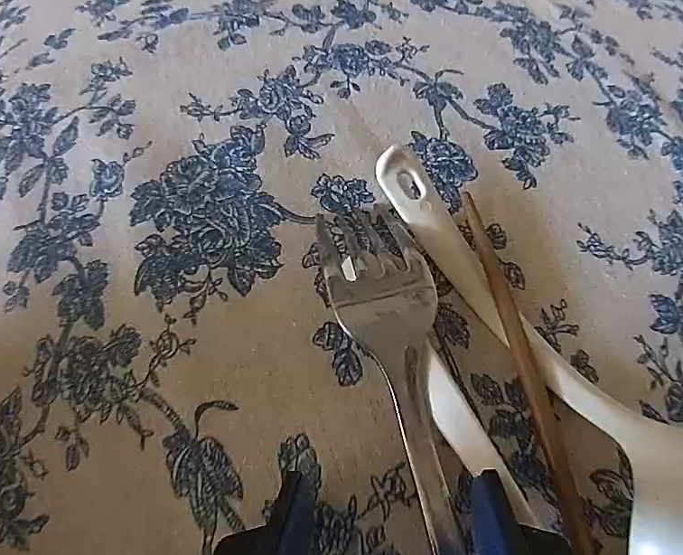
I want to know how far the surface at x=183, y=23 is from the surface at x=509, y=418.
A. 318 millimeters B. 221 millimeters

B

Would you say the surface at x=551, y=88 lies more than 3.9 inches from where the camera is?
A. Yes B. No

A

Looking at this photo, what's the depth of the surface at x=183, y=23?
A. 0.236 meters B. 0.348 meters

A

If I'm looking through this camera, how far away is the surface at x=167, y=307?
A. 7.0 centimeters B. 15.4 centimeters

B

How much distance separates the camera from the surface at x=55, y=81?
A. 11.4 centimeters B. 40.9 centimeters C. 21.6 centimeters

C

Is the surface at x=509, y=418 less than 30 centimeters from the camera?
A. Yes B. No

A

